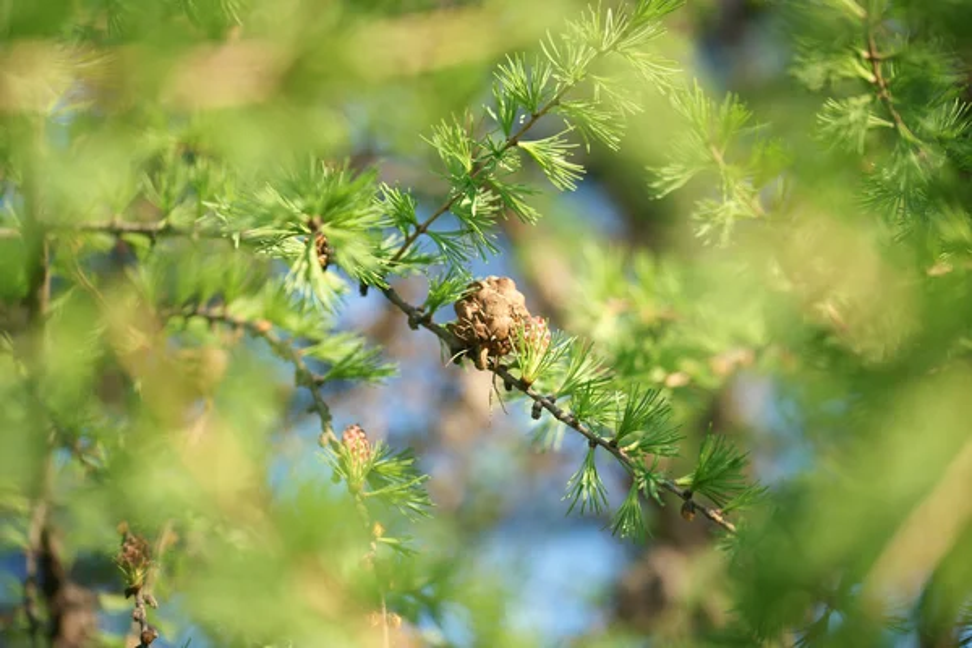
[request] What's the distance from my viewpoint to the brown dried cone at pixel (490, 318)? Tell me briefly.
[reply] Maybe 0.382 metres.
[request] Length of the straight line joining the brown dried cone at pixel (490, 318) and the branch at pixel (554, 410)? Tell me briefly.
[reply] roughly 0.032 metres
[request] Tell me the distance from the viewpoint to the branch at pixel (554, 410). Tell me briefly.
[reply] Close to 0.377 metres.
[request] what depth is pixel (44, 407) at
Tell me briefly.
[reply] 0.444 metres.
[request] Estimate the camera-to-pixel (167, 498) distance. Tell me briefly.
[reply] The camera is 0.422 metres from pixel (167, 498).
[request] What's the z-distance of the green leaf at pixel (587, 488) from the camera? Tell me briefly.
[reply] Estimated at 0.387 metres.
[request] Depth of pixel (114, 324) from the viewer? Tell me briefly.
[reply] Its depth is about 0.468 metres.
